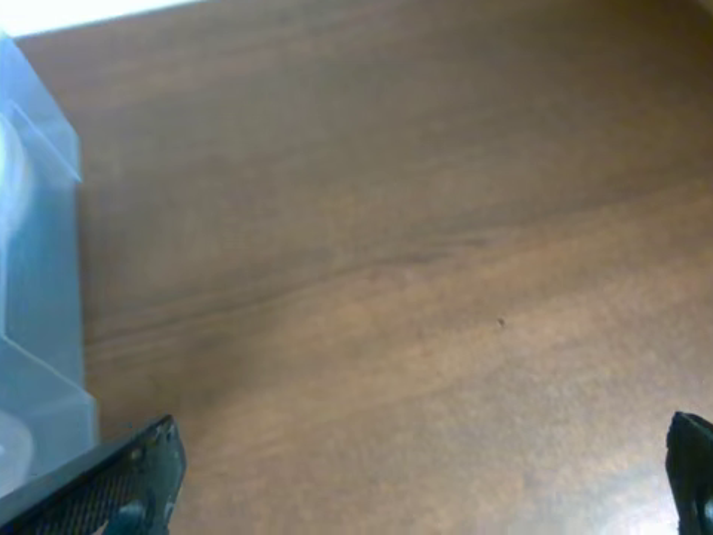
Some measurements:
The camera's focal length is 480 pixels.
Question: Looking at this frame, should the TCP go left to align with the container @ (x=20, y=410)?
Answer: yes

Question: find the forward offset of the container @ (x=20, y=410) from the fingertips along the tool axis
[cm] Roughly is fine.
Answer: approx. 13 centimetres

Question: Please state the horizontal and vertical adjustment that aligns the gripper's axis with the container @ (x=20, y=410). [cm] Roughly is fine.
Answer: 21 centimetres to the left / 10 centimetres down

